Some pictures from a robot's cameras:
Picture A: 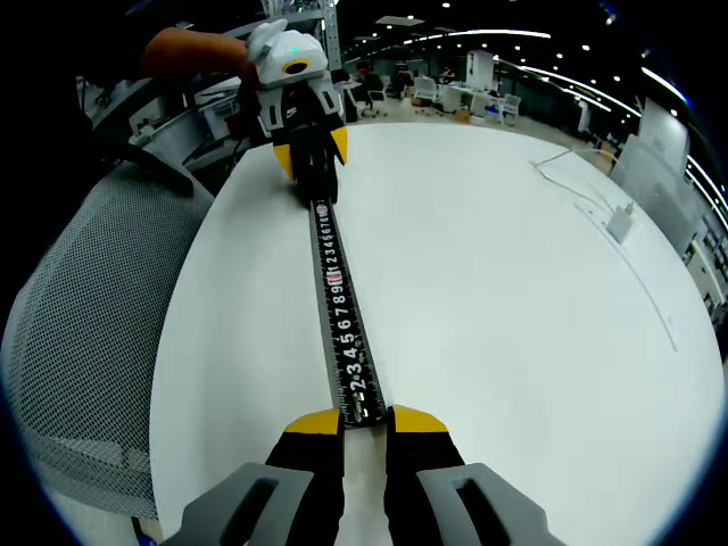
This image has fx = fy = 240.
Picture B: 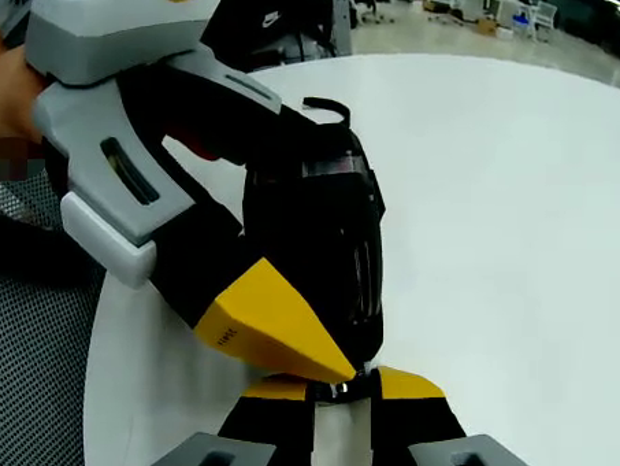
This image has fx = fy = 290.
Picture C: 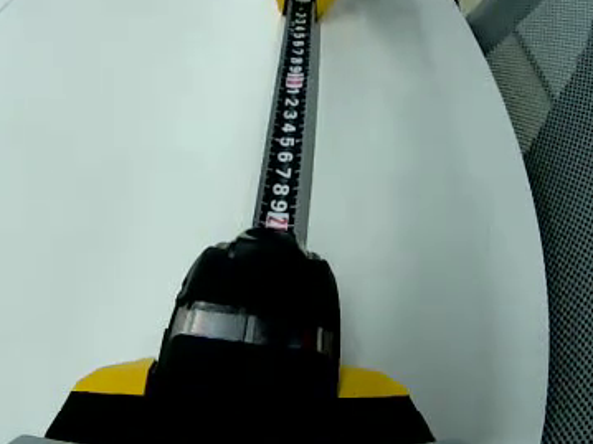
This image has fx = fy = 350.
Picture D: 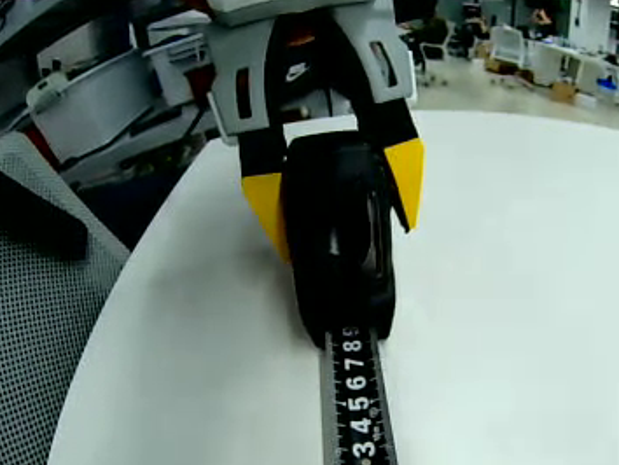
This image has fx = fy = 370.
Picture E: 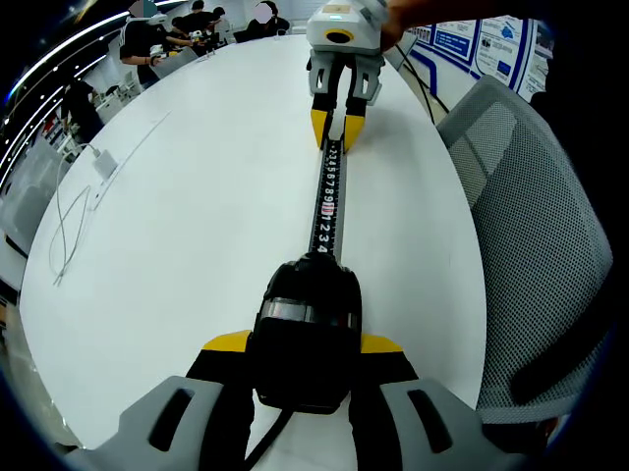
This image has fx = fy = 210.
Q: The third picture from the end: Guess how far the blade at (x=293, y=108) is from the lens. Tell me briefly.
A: Estimated at 0.208 m.
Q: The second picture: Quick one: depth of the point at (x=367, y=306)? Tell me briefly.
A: Its depth is about 0.098 m.
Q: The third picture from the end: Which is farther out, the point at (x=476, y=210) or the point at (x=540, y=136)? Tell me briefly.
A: Farther: the point at (x=540, y=136)
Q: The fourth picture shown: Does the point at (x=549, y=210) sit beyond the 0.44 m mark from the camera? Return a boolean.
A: False
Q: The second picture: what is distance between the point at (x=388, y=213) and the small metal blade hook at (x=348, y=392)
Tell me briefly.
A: About 0.113 m apart.
